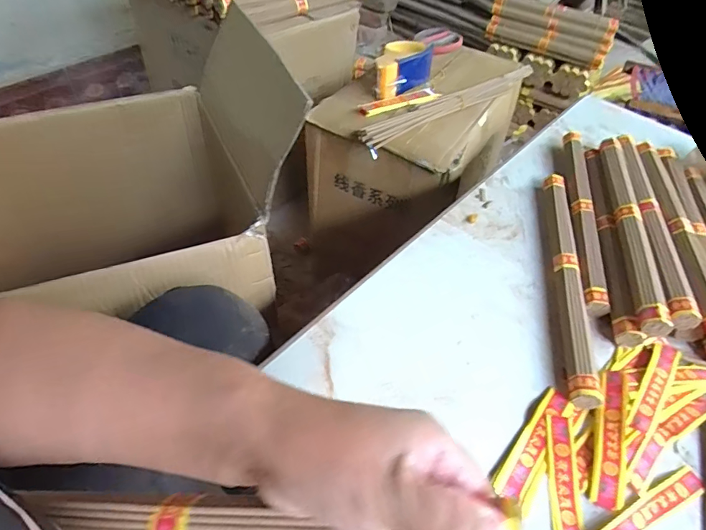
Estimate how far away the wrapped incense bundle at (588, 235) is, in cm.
57.3
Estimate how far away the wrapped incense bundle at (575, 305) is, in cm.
49.0
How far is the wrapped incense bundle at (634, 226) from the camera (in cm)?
53.4
